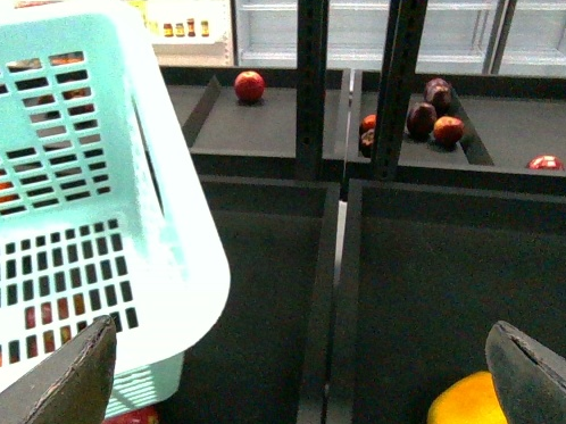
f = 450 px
[request] What's the z-distance of the surface at (85, 158) from the camera? Tell me briefly.
[reply] Depth: 40.5 cm.
[request] Tell me how far into the scene the surface at (105, 49) sits, measured from the camera. Tell me briefly.
[reply] 34.8 cm, roughly.
[request] Locate the basket and estimate the distance from the camera (centimetres). (Use none if it's out of view.)
[reply] (38, 217), 42.8 cm
